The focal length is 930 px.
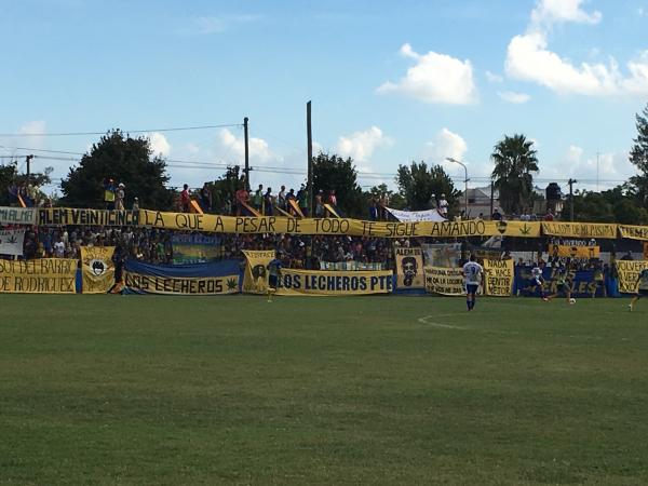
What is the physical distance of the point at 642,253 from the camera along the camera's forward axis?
4666 centimetres

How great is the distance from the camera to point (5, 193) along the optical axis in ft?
208

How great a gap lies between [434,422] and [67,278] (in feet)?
101

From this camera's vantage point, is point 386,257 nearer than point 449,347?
No

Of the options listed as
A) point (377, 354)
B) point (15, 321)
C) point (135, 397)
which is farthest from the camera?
point (15, 321)

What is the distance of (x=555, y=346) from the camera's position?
17922 millimetres

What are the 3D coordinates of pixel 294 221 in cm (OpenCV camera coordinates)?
(-136, -96, 4250)

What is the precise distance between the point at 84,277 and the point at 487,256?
1816 centimetres

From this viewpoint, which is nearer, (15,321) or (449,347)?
(449,347)

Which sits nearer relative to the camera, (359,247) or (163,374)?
(163,374)

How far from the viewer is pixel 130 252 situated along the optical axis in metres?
40.4

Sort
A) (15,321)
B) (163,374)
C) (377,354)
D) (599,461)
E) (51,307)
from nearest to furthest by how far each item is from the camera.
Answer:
(599,461) → (163,374) → (377,354) → (15,321) → (51,307)

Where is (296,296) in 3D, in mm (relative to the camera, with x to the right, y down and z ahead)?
(-1141, 2215, 38562)

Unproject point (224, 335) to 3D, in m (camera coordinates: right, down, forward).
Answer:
(-2.09, 1.93, 19.45)

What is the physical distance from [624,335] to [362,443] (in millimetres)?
13427

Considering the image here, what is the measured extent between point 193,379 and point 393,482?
5.83 meters

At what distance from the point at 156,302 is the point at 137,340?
1417 centimetres

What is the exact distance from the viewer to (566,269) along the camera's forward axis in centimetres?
4234

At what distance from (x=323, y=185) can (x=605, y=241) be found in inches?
1161

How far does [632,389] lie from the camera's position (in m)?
12.3

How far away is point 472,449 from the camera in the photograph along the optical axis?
854 centimetres

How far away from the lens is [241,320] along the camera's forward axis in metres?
24.0

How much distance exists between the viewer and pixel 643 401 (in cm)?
1139
